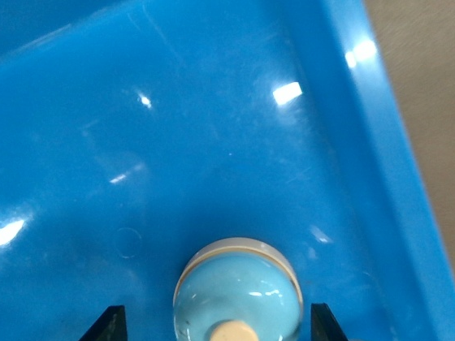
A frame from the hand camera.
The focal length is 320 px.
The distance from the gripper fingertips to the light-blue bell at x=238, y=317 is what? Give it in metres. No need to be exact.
0.03 m
